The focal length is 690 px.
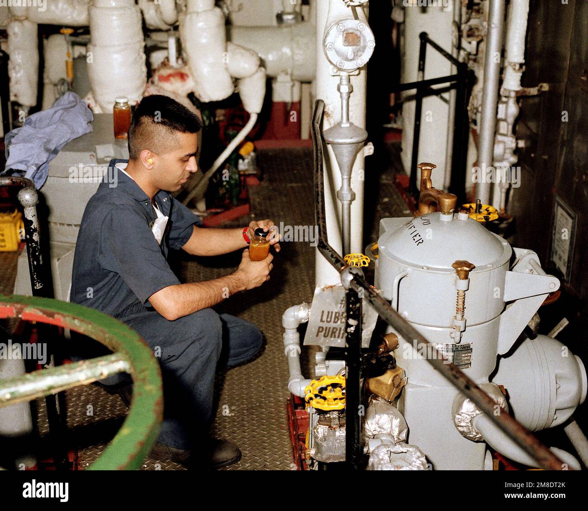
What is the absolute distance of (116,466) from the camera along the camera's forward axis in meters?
0.92

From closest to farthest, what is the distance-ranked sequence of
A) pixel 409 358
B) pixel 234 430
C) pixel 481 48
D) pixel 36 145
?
1. pixel 409 358
2. pixel 234 430
3. pixel 36 145
4. pixel 481 48

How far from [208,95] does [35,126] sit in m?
1.16

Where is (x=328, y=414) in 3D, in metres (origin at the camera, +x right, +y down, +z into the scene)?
(0.11, 0.49, 2.14)

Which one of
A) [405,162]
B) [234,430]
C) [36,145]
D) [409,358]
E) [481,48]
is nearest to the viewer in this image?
[409,358]

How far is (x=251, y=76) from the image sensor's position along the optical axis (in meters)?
4.48

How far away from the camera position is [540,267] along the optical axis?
92.9 inches

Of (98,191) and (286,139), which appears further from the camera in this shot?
(286,139)

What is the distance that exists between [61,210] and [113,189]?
1.02 metres

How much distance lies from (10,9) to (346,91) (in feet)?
9.44

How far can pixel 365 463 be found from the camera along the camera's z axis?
2062 mm

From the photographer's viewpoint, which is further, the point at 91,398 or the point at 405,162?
the point at 405,162

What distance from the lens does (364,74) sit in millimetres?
2908

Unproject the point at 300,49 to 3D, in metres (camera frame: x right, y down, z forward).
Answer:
(0.05, -1.42, 4.77)

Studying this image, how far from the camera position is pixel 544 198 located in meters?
3.57

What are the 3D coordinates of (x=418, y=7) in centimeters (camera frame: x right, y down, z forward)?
(82, -164, 458)

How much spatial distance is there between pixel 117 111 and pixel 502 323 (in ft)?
7.35

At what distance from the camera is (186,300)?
238 centimetres

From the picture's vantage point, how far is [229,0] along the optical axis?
5684mm

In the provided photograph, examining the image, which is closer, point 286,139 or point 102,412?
point 102,412

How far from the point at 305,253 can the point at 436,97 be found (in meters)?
1.45

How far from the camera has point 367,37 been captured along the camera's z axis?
2.71m
